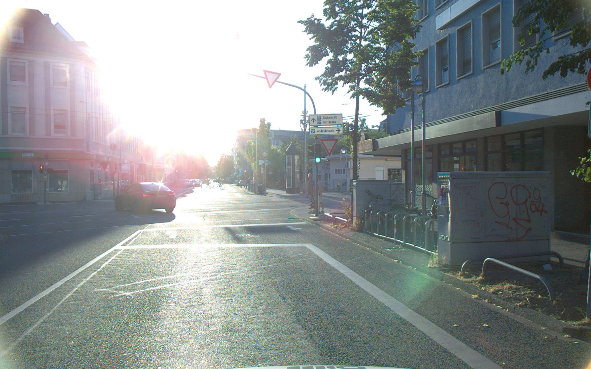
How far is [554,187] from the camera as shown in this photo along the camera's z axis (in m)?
9.14

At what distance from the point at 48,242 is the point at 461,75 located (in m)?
14.8

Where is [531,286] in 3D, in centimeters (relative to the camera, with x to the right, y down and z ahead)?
(312, 135, 671)

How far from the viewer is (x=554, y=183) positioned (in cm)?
913

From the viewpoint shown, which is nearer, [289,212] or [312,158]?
[289,212]

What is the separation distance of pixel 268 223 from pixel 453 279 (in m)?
11.1

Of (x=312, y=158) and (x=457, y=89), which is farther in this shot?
(x=312, y=158)

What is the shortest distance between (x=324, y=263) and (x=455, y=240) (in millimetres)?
2477

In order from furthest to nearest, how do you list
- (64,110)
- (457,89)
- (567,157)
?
(64,110) > (457,89) > (567,157)

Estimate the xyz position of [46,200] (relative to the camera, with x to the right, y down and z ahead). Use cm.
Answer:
(-1901, 139, 3714)

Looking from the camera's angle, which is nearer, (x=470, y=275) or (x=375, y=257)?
(x=470, y=275)

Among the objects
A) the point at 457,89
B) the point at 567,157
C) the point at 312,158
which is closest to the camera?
the point at 567,157

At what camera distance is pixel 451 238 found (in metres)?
8.87

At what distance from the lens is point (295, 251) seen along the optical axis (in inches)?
445

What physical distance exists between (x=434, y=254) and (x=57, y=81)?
38.4 meters

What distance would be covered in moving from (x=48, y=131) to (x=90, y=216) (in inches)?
770

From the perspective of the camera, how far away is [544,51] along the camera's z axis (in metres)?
6.96

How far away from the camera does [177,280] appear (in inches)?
303

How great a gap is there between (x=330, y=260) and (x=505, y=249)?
130 inches

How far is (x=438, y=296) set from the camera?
6.87 meters

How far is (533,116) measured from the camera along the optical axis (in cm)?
1190

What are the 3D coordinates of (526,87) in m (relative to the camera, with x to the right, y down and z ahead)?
(6.64, -2.63, 14.60)

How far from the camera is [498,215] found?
29.4 ft
